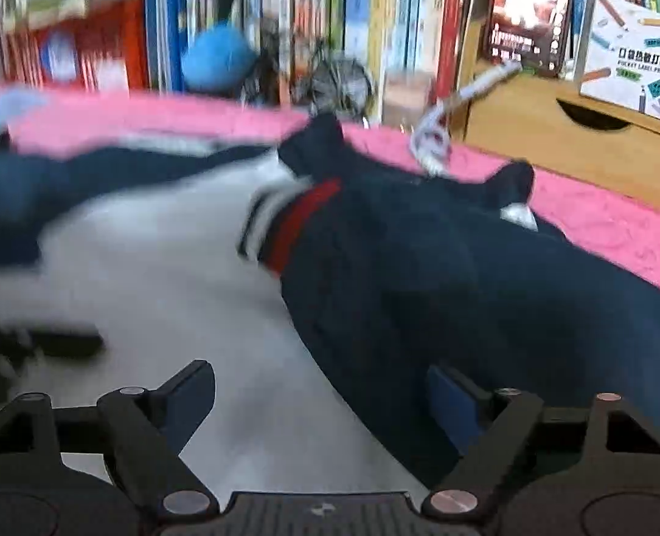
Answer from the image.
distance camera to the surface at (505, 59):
36.7 cm.
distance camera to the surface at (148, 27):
45.4 cm.
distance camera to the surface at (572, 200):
34.6 cm.
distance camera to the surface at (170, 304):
22.4 cm.
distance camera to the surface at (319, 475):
15.7 cm.
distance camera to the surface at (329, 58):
45.6 cm.
